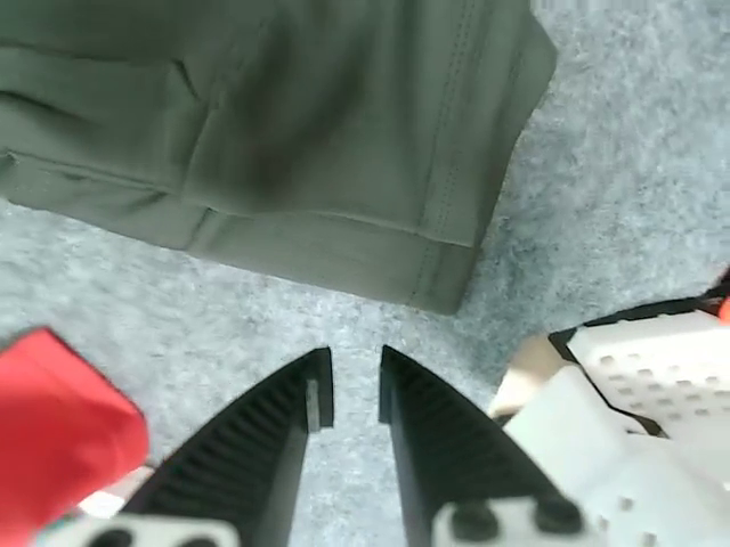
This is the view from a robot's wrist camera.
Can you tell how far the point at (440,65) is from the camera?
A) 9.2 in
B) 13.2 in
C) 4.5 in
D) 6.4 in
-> D
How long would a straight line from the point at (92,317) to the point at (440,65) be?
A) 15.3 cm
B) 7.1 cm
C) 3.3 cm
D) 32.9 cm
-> A
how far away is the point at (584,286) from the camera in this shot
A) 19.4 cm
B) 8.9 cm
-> A
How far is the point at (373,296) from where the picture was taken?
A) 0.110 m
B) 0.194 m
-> B
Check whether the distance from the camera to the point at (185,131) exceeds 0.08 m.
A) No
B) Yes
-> B
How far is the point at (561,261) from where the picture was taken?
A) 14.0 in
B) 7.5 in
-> B
